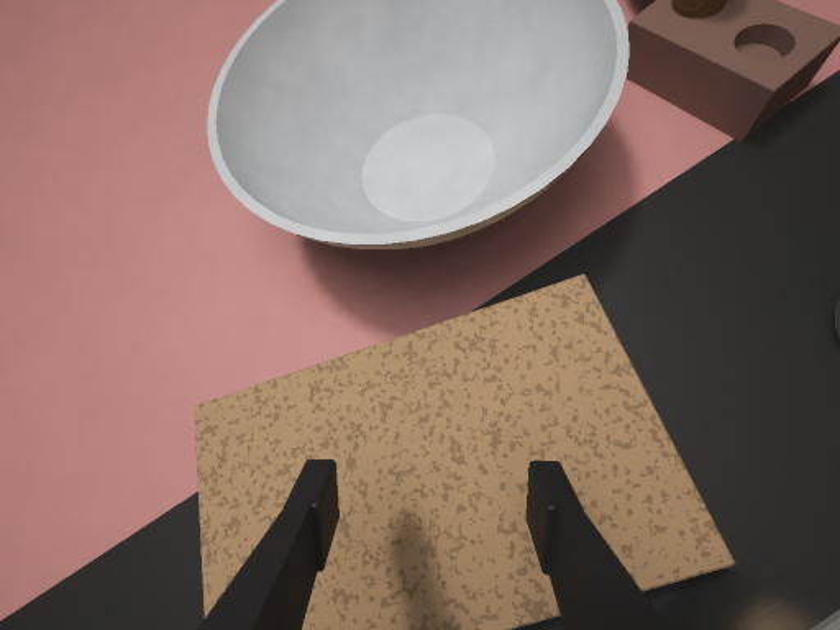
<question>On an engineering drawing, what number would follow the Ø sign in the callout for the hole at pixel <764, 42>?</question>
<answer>Around 2.6 centimeters.</answer>
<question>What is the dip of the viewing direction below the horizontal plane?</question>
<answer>Around 65 degrees.</answer>
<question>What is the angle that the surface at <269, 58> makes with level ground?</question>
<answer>Around 61 degrees.</answer>
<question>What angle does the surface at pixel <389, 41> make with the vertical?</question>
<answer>Around 39 degrees.</answer>
